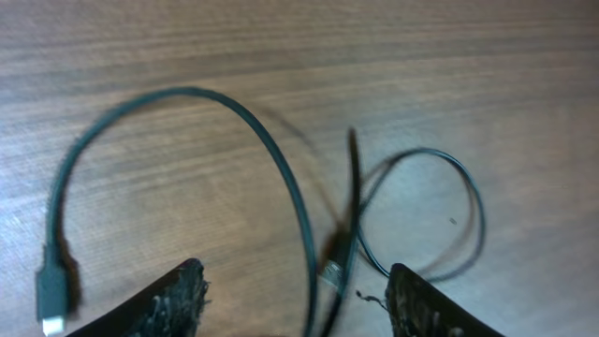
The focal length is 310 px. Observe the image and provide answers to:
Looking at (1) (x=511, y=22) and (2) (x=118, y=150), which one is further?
(1) (x=511, y=22)

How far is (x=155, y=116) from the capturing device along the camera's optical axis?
159 mm

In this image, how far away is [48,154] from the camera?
0.472ft

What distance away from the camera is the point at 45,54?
0.144 metres

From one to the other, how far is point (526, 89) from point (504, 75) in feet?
0.088

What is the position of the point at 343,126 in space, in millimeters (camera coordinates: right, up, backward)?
(27, 27, -195)

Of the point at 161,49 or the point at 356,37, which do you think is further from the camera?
the point at 356,37

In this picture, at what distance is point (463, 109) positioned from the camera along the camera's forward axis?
8.94 inches

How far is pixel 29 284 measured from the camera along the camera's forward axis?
0.142 meters

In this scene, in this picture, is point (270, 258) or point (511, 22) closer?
point (270, 258)

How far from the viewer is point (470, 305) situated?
0.230 metres

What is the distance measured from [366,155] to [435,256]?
93 millimetres

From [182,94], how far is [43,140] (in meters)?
0.068

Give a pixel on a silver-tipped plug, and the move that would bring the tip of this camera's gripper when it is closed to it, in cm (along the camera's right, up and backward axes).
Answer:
(334, 270), offset (2.3, -3.0, -9.8)

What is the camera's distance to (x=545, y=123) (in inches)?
10.11

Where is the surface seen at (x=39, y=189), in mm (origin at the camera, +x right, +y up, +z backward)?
(-124, -10, -143)

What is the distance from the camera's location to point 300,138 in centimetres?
18.5

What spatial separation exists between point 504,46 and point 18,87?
0.319 m
